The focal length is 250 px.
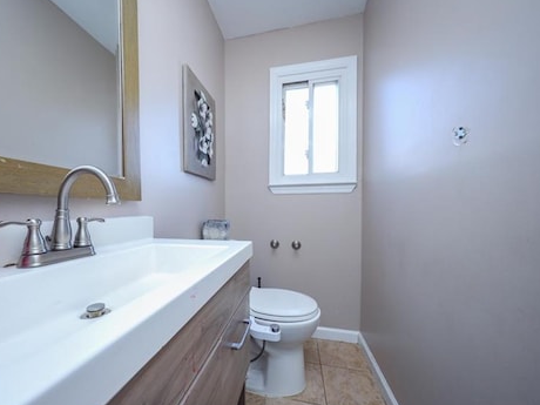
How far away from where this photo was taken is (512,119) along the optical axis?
0.64 meters

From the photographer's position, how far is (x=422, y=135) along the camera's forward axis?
1.04 meters

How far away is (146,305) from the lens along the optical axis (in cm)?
31

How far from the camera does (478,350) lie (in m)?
0.68

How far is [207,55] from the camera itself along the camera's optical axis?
1586 mm

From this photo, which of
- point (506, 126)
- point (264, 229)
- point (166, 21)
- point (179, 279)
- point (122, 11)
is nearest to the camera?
point (179, 279)

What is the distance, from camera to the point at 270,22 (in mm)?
1819

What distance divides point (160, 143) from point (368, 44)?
1465 millimetres

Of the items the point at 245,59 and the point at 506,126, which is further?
the point at 245,59

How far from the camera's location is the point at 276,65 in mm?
1880

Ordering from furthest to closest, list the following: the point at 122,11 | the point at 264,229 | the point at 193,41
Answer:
the point at 264,229
the point at 193,41
the point at 122,11

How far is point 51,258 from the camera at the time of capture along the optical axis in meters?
0.50

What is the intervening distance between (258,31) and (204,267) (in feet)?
6.38

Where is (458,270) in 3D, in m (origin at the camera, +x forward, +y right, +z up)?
(0.78, 0.54, -0.21)

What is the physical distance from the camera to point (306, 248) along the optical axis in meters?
1.80

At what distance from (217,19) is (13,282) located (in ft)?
6.48

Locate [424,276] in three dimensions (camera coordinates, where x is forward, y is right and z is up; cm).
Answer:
(96, 55, -28)

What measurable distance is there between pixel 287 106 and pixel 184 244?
1.43 m

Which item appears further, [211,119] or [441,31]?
[211,119]

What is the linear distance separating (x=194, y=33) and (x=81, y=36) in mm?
836

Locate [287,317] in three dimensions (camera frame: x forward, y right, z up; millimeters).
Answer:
(1169, 68, -556)

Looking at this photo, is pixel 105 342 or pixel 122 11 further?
pixel 122 11

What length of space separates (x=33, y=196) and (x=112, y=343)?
547mm
